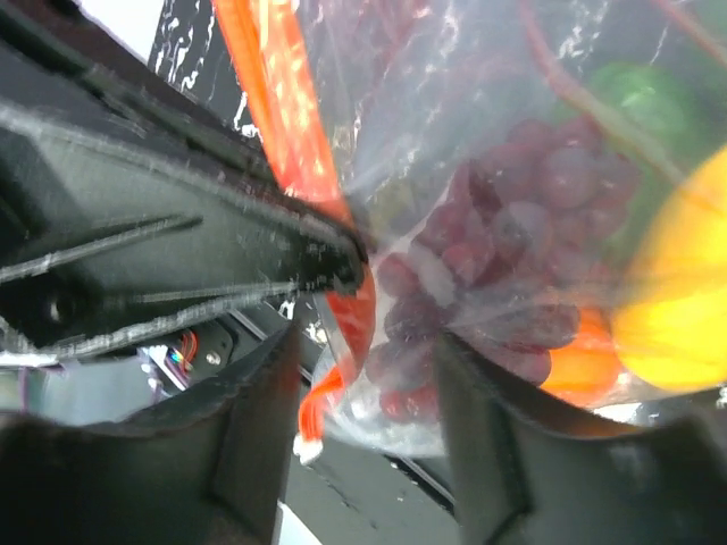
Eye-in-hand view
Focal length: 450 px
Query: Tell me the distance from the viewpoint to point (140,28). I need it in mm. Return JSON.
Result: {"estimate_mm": 608}
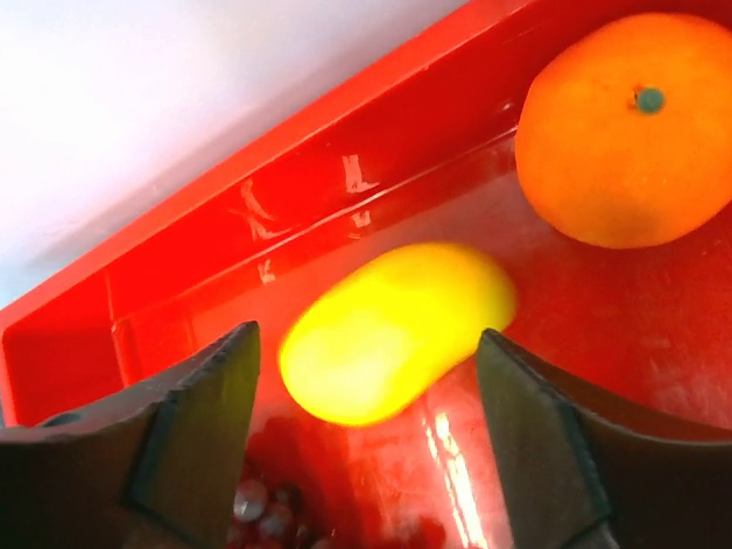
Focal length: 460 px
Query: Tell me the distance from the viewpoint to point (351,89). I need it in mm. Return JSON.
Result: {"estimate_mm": 171}
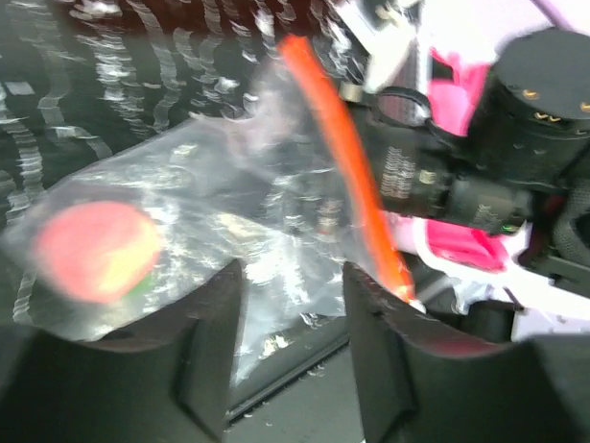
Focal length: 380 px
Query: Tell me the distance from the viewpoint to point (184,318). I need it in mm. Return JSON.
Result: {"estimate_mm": 89}
